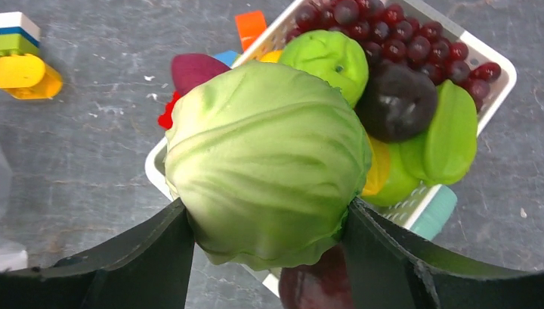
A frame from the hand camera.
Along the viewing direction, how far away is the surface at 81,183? 36.3 centimetres
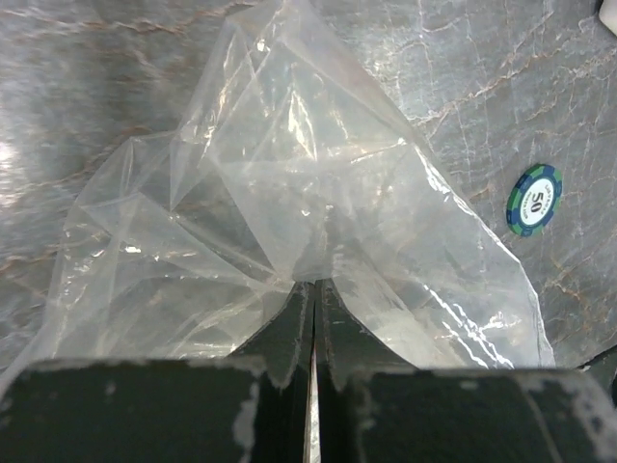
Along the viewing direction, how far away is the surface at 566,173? 22.8 centimetres
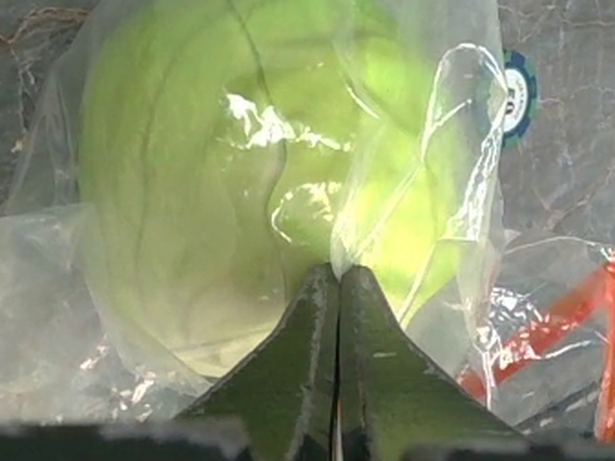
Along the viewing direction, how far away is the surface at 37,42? 19.7 centimetres
